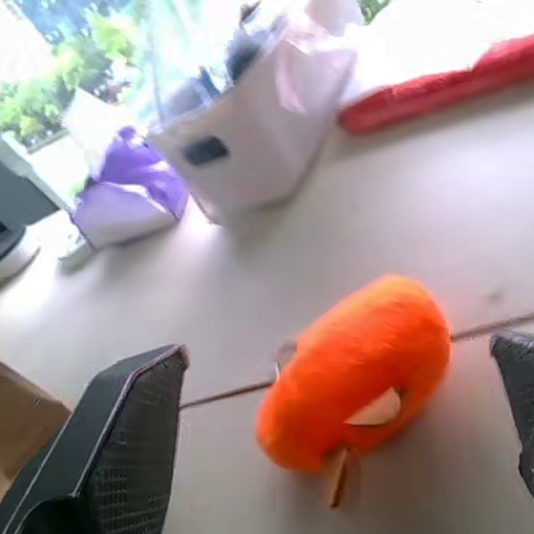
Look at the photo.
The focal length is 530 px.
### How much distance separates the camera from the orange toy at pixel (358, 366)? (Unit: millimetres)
181 millimetres.

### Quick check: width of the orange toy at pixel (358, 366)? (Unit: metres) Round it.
0.05 metres.

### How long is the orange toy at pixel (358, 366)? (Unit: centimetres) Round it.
9 centimetres.

